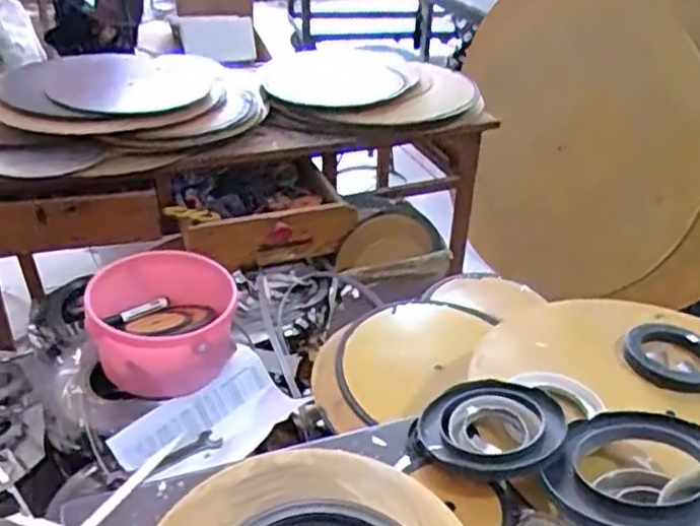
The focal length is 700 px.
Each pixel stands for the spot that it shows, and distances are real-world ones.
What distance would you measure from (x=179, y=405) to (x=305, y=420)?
194mm

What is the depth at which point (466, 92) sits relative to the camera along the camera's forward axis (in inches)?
63.70

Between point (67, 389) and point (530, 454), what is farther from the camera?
point (67, 389)

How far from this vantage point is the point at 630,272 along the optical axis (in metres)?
2.05

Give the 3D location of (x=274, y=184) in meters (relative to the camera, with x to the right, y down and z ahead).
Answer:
(-0.161, -0.167, 1.486)

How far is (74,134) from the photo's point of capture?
120.1 cm

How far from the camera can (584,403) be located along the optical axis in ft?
2.72

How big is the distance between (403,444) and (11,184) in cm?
80.6

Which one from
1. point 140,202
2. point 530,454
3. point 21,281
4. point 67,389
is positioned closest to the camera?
point 530,454

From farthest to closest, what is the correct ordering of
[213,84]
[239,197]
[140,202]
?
[213,84] → [239,197] → [140,202]

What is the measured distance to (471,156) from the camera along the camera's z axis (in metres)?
1.71

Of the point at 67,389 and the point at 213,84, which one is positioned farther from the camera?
the point at 213,84

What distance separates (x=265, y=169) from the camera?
1.42 m

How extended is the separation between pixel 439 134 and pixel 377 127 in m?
0.17

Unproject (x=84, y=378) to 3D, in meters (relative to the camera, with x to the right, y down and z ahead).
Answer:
(-0.389, 0.169, 1.025)

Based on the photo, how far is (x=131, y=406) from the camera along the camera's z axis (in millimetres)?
1005

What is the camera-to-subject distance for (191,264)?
1.10 meters

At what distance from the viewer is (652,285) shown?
2.01 m

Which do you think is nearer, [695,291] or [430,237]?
[430,237]

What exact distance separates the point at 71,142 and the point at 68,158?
3.9 centimetres

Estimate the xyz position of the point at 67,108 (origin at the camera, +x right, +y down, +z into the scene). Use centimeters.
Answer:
(-50.3, -27.5, 124.2)

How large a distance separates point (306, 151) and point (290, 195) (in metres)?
0.14

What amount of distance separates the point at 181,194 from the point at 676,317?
913mm
